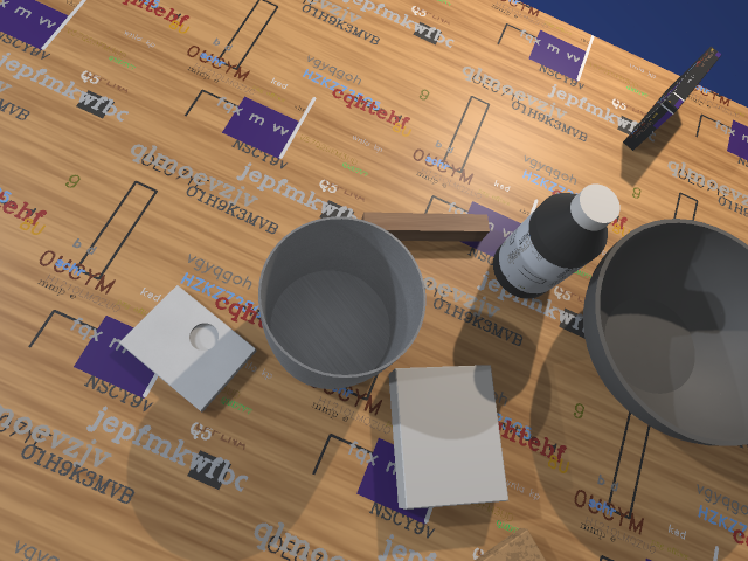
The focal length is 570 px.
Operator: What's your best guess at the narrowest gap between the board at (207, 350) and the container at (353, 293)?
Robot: 0.4 inches
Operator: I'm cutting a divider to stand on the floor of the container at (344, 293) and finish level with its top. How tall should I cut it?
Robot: 3.4 inches
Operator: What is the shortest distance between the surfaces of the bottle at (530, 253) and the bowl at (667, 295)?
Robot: 0.3 inches
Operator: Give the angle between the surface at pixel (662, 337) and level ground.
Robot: 0 deg
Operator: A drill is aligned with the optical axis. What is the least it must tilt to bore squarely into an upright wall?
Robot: 68 deg
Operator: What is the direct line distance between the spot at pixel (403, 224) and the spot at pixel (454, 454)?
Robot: 7.4 inches
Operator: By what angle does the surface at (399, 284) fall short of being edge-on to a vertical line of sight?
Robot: 4 deg
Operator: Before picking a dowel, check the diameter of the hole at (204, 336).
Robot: 0.9 inches
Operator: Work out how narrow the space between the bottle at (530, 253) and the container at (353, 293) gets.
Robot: 3.9 inches
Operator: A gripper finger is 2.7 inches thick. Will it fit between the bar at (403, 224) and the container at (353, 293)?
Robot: No
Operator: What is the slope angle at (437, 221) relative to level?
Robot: 0 deg
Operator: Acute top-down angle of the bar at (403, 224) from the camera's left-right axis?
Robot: 4 deg
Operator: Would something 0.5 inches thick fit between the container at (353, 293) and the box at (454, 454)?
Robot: No
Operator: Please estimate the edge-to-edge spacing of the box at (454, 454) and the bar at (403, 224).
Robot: 4.6 inches
